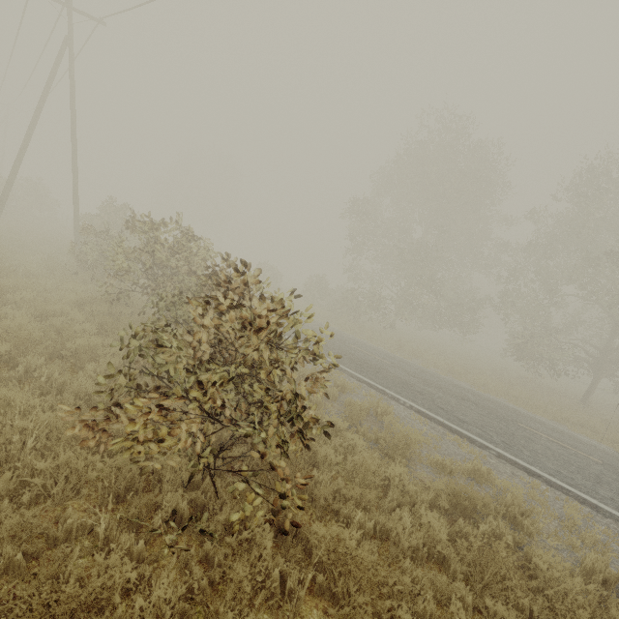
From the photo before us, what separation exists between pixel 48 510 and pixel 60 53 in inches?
813

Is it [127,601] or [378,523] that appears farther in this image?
[378,523]

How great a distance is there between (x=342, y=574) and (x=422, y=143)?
88.7 feet

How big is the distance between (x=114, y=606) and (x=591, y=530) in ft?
24.9

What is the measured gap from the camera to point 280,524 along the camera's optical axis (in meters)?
3.72

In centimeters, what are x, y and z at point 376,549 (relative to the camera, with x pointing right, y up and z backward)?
(83, -297, -382)

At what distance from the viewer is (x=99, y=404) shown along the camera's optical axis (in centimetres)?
353

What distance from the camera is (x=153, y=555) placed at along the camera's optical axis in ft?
10.4

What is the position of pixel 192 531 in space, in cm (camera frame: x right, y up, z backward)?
(-133, -254, -354)

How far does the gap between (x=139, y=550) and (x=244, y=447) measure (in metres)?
1.93

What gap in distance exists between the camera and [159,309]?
242 inches

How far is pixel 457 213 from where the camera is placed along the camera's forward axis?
2458cm

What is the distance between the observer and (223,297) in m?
2.99

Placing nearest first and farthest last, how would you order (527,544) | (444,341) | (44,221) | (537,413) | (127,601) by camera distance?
1. (127,601)
2. (527,544)
3. (537,413)
4. (44,221)
5. (444,341)

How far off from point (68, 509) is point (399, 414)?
25.4ft

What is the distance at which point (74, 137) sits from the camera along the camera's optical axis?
52.8 ft

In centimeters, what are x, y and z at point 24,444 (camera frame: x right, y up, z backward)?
(-353, -167, -384)

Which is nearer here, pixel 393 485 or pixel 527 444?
pixel 393 485

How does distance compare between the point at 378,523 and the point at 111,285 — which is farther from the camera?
the point at 111,285

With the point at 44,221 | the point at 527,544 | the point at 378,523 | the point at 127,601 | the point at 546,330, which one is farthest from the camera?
the point at 44,221

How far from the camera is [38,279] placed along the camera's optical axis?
9492 mm

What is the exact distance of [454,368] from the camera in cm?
1828
